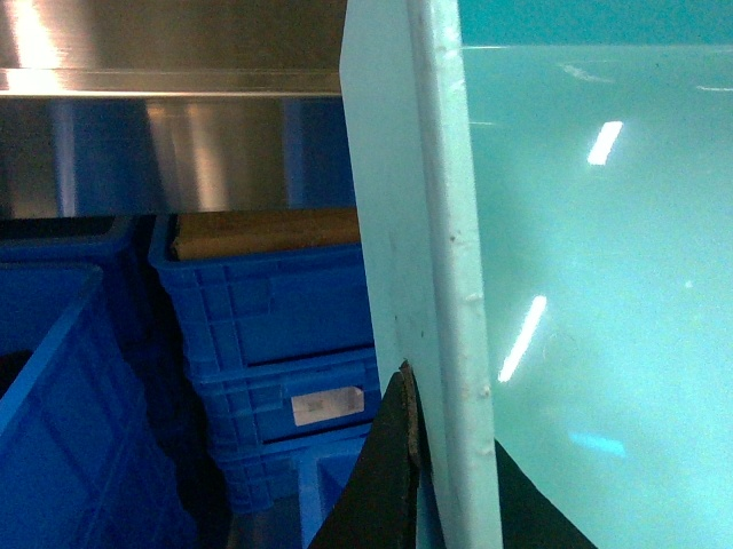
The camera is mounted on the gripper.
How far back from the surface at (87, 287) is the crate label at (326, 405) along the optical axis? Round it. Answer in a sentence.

The depth offset of the crate label at (326, 405) relative to the surface at (87, 287) is 7 inches.

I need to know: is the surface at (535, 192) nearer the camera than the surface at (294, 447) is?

yes

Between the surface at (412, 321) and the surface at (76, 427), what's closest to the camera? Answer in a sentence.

Between the surface at (412, 321) and the surface at (76, 427), the one more in the foreground is the surface at (412, 321).

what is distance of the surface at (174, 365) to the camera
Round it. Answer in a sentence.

The surface at (174, 365) has a depth from the camera of 23 inches.

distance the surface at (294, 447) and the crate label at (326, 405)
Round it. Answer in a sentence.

The real-world distance between the surface at (294, 447) and the crate label at (326, 405) is approximately 3 inches.

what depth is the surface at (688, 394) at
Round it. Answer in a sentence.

The camera is separated from the surface at (688, 394) by 7 inches.

